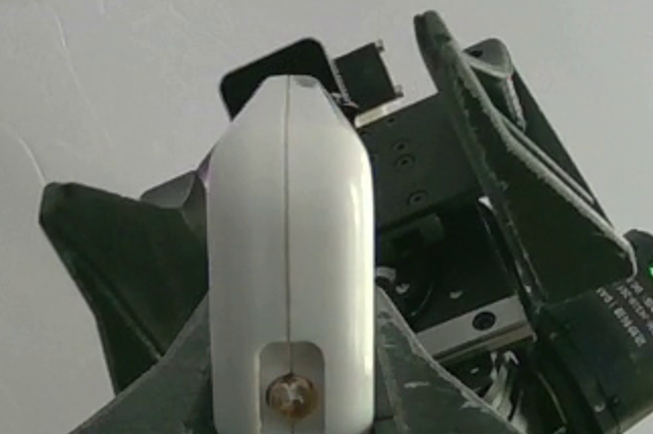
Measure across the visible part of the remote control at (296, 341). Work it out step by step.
Physical span ~ 1.6 cm
Edge pixels: (212, 344), (375, 339)
Span in pixels = sqrt((375 - 212)**2 + (344 - 339)**2) = 163 px
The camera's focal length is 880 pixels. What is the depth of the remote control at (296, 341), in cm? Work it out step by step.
Depth = focal length * physical span / span in pixels = 880 * 1.6 / 163 = 8.6 cm
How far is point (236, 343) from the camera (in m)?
0.089
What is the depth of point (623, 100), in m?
0.836
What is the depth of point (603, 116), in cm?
83.5
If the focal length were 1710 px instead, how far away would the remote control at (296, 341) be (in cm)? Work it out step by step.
Depth = focal length * physical span / span in pixels = 1710 * 1.6 / 163 = 16.8 cm
